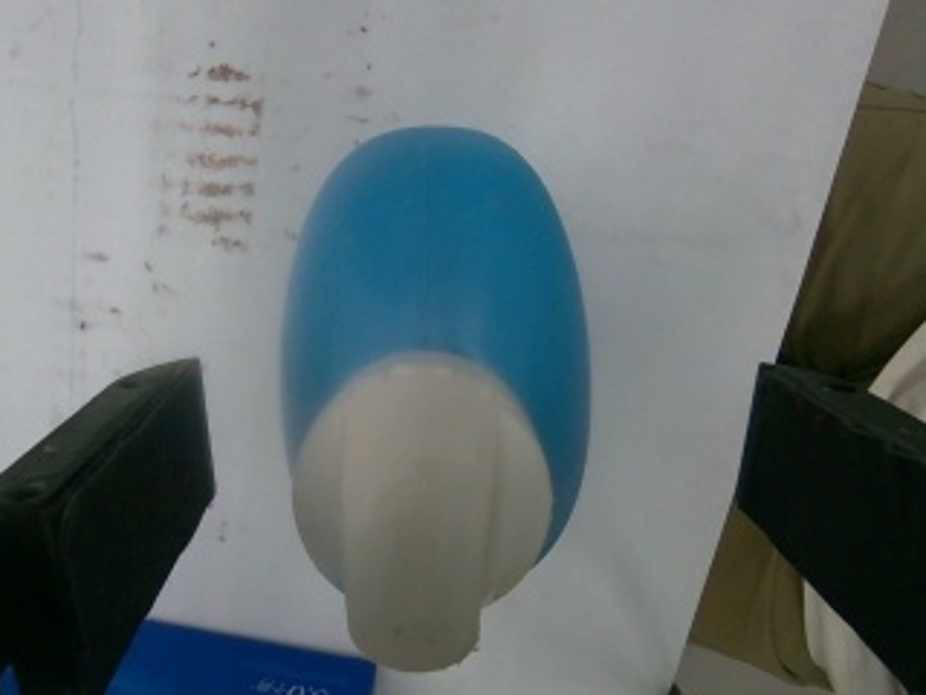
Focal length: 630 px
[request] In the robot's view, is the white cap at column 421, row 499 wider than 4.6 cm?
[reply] no
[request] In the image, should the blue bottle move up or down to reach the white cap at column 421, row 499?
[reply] down
